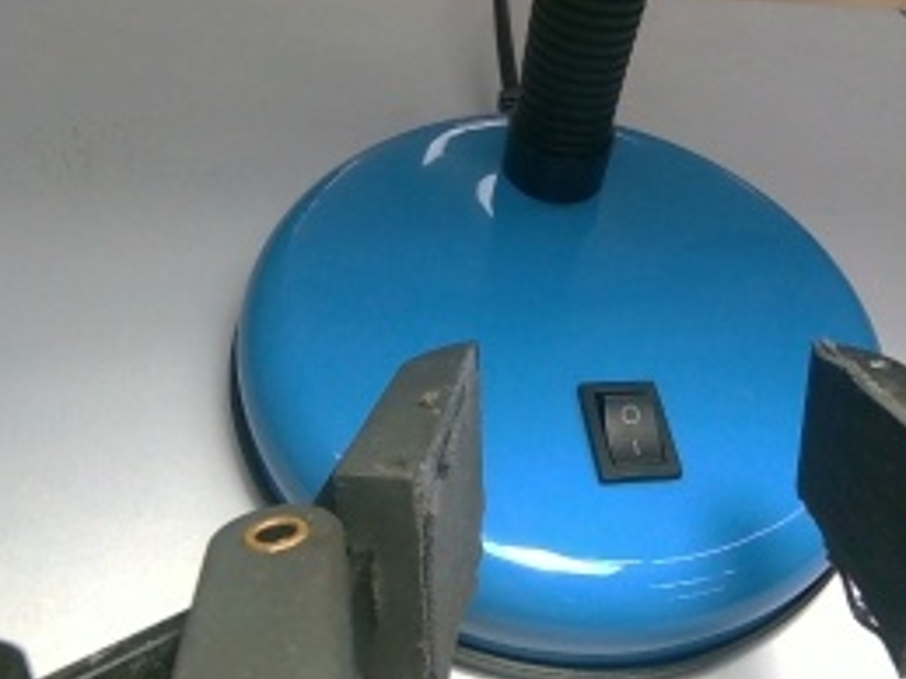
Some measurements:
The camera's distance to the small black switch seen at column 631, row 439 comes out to fourteen centimetres.
